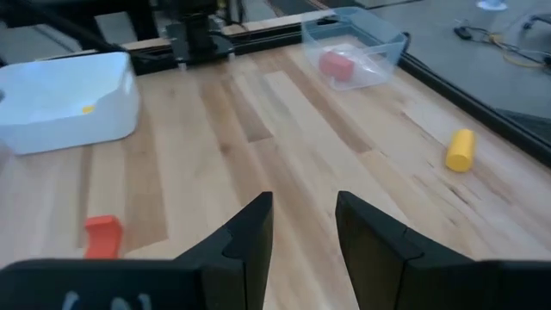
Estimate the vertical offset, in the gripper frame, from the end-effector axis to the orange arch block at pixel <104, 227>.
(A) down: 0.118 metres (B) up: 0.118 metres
(A) down: 0.118 metres
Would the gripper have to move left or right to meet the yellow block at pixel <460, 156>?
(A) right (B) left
(A) right
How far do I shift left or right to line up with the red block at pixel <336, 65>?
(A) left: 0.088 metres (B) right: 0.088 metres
(B) right: 0.088 metres
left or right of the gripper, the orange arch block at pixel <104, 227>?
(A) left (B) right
(A) left
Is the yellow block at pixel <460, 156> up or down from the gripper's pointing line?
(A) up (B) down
(B) down
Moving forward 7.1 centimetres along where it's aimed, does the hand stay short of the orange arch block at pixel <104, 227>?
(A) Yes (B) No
(A) Yes
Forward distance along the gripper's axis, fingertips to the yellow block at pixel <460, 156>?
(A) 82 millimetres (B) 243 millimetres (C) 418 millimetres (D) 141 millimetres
(B) 243 millimetres
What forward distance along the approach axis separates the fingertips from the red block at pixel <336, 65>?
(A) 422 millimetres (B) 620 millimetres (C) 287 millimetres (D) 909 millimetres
(A) 422 millimetres
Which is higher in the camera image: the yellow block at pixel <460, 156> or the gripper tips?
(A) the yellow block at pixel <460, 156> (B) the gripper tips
(A) the yellow block at pixel <460, 156>
